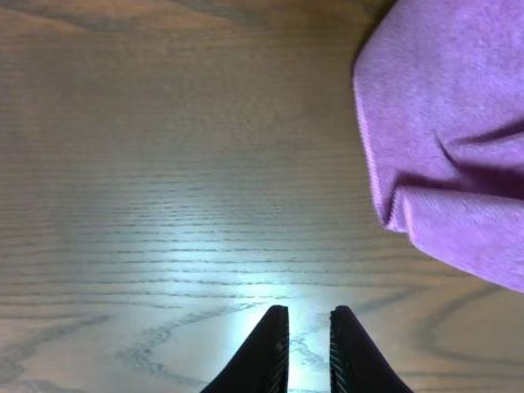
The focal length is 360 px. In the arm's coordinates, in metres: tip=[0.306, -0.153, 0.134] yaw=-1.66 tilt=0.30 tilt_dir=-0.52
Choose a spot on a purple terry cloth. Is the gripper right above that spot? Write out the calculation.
Purple terry cloth: at (503, 83)
Going straight down, the gripper lands at: (277, 207)
Offset right in the image ≈ 0.146 m
Offset up in the image ≈ 0.082 m
Image right, in the arm's axes = (cos(yaw), sin(yaw)) = (cos(-1.66), sin(-1.66)) = (-0.089, -0.996)
Image up, in the arm's axes = (-sin(yaw), cos(yaw)) = (0.996, -0.089)
Move = offset right × image right + offset up × image up = 0.146 × (-0.089, -0.996) + 0.082 × (0.996, -0.089) = (0.069, -0.153) m
Target = tip + move = (0.306, -0.153) + (0.069, -0.153) = (0.375, -0.306) m
Distance to move = √(0.069² + (-0.153)²) = 0.168 m
Lined up (within 0.02 m)? 0.168 ≥ 0.02, so no
